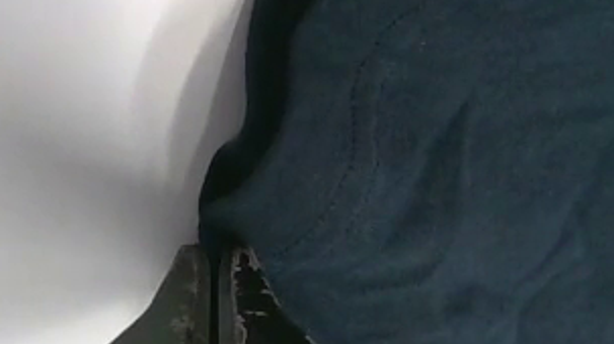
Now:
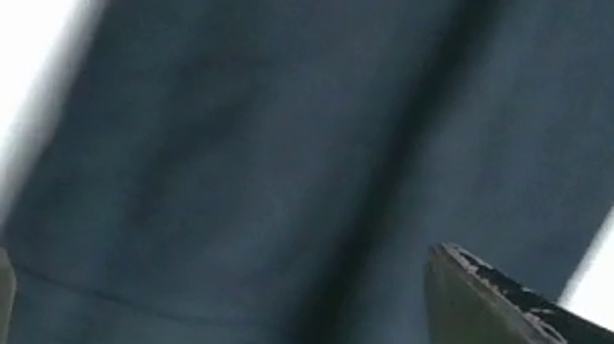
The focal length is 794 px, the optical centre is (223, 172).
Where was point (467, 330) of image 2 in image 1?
on the gripper
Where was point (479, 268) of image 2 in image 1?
on the gripper
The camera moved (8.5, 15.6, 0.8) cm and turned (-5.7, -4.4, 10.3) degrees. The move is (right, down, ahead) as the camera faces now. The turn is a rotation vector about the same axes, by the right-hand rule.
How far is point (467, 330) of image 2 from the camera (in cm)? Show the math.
In image 1: it moves with the camera, so can't triangulate
Estimated depth ≈ 12.3 cm
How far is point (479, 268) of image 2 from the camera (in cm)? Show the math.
In image 1: it moves with the camera, so can't triangulate
Estimated depth ≈ 13.1 cm
